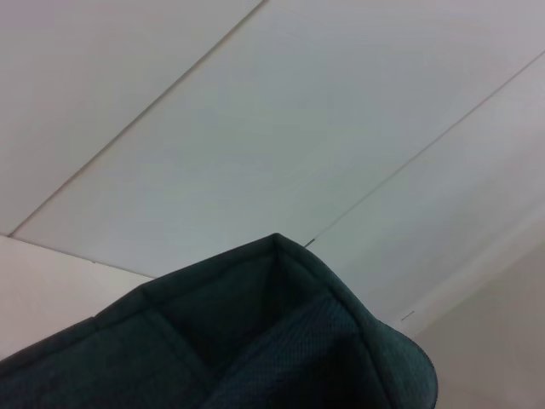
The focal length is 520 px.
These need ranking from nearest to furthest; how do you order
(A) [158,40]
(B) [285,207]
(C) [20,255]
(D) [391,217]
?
1. (A) [158,40]
2. (C) [20,255]
3. (B) [285,207]
4. (D) [391,217]

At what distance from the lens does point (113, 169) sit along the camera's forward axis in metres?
0.419

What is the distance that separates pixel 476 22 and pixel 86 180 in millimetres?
400

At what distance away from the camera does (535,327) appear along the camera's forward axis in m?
1.575

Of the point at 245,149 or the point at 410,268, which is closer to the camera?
the point at 245,149

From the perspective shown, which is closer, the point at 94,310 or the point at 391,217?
the point at 94,310

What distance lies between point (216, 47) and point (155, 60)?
4.7 cm

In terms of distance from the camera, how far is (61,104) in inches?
13.79

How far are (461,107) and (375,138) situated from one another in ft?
0.439

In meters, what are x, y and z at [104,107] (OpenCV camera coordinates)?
(-0.115, -0.070, 0.369)

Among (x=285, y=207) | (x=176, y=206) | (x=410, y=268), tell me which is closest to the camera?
(x=176, y=206)

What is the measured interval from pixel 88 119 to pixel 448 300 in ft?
4.442

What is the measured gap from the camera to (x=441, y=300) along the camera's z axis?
145.7cm

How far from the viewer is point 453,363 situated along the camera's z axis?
5.304 feet

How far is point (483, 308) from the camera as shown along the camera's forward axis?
1626mm

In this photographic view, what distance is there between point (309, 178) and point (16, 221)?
0.303m

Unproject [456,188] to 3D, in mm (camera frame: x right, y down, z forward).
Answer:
(305, -29, 842)

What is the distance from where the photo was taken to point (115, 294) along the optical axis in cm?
50.3

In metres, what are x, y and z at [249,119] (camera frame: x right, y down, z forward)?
(-0.016, -0.077, 0.457)

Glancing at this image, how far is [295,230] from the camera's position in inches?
26.24

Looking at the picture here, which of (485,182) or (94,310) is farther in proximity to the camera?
(485,182)

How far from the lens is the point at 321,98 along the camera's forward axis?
1.593 feet

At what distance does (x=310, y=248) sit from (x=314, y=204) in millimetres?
112
